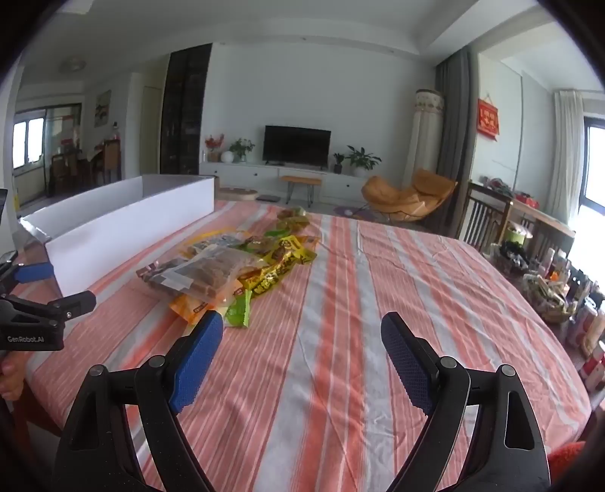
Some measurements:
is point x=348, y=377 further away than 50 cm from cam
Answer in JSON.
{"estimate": false}
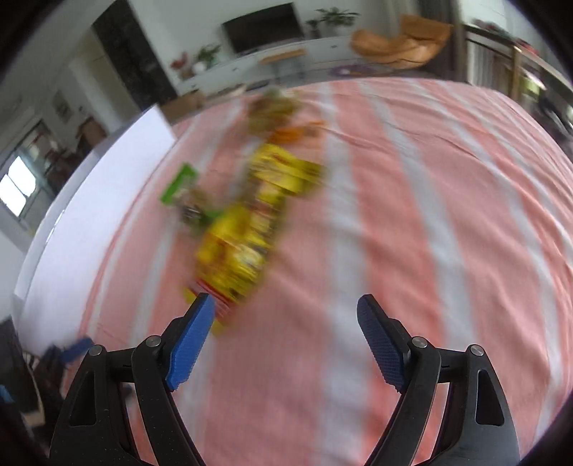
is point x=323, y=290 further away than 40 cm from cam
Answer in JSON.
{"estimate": false}
